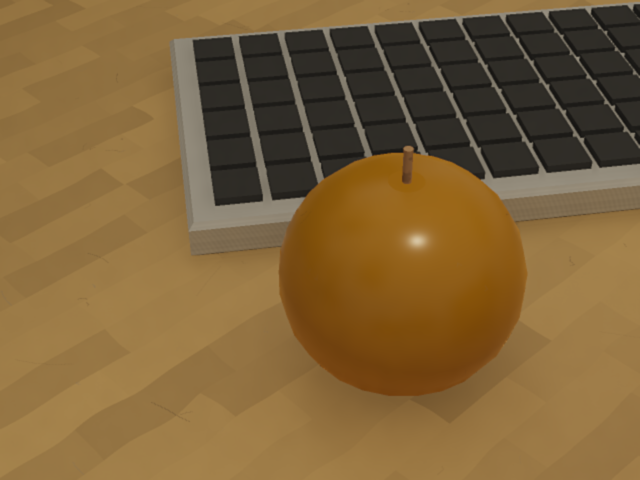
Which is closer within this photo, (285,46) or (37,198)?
(37,198)

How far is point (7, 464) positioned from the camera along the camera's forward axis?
0.28m

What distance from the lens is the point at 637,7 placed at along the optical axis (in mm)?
452

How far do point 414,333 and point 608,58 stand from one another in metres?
0.20

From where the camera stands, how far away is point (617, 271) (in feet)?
1.12

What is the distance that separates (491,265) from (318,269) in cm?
4.4

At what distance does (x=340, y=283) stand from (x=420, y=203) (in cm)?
2.9

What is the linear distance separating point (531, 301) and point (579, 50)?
0.14m

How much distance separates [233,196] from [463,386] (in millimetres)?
100

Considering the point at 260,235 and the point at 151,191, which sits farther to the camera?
the point at 151,191

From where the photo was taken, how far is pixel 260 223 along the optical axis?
344mm

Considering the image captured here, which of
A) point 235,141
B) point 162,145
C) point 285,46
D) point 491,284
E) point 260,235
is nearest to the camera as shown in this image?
point 491,284

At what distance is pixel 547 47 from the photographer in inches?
16.73

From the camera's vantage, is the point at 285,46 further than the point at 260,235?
Yes

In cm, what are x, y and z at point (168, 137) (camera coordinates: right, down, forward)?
(-5.8, -4.0, 40.6)

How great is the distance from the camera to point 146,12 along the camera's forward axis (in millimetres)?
488

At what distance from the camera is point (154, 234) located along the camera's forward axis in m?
0.36

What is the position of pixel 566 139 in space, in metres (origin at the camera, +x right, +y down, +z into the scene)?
(0.087, -0.036, 0.373)

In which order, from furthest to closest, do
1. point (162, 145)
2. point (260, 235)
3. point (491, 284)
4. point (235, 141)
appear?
1. point (162, 145)
2. point (235, 141)
3. point (260, 235)
4. point (491, 284)

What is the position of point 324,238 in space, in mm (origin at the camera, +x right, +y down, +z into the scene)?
(1, 0, 270)

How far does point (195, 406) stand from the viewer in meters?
0.30

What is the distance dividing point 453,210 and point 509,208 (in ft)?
0.31

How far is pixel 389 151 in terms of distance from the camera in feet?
1.21
